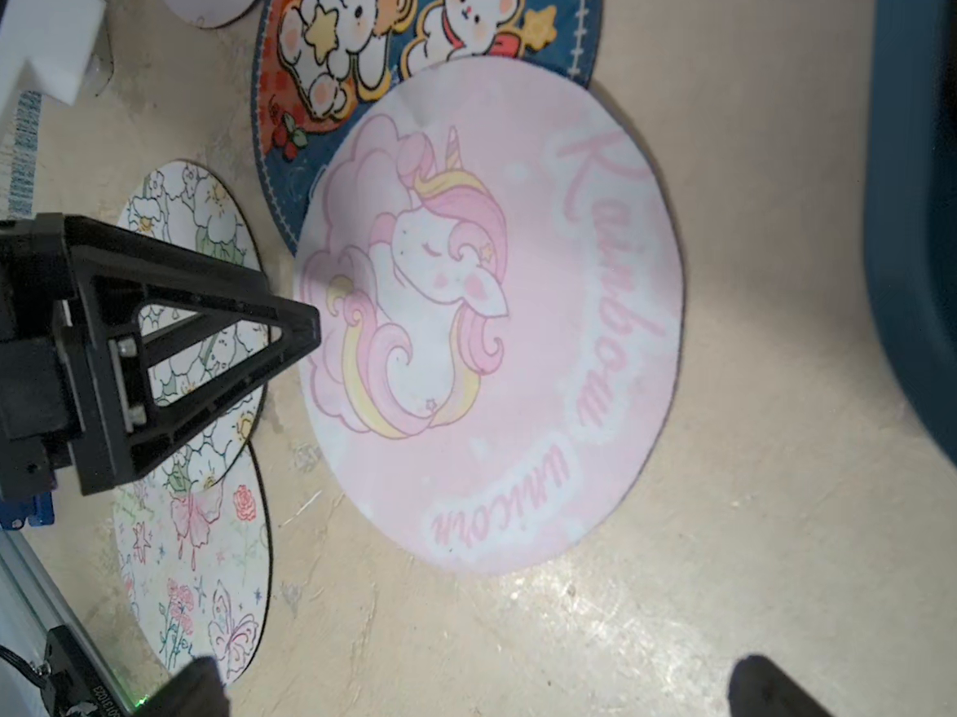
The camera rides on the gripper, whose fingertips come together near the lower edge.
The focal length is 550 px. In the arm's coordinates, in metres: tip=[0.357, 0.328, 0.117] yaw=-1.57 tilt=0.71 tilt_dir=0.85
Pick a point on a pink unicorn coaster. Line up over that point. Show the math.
Pink unicorn coaster: at (490, 270)
Going straight down, the gripper lands at: (649, 546)
Error right in the picture ~ -0.059 m
Error up in the picture ~ 0.089 m
Picture right, in the arm's axes = (cos(yaw), sin(yaw)) = (cos(-1.57), sin(-1.57)) = (0.001, -1.000)
Picture up, in the arm's axes = (-sin(yaw), cos(yaw)) = (1.000, 0.001)
Move = error right * picture right + error up * picture up = -0.059 * (0.001, -1.000) + 0.089 * (1.000, 0.001) = (0.089, 0.059) m
Goal = tip + move = (0.357, 0.328) + (0.089, 0.059) = (0.446, 0.387) m
Distance to move = sqrt(0.089**2 + 0.059**2) = 0.107 m
Already lined up (within 0.02 m)? 0.107 >= 0.02, so no
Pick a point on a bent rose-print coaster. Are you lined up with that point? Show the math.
Bent rose-print coaster: at (191, 542)
Going straight down, the gripper lands at: (649, 546)
Error right in the picture ~ -0.275 m
Error up in the picture ~ -0.043 m
Picture right, in the arm's axes = (cos(yaw), sin(yaw)) = (cos(-1.57), sin(-1.57)) = (0.001, -1.000)
Picture up, in the arm's axes = (-sin(yaw), cos(yaw)) = (1.000, 0.001)
Move = error right * picture right + error up * picture up = -0.275 * (0.001, -1.000) + (-0.043) * (1.000, 0.001) = (-0.043, 0.275) m
Goal = tip + move = (0.357, 0.328) + (-0.043, 0.275) = (0.314, 0.603) m
Distance to move = sqrt((-0.043)**2 + 0.275**2) = 0.278 m
Lined up (within 0.02 m)? 0.278 >= 0.02, so no
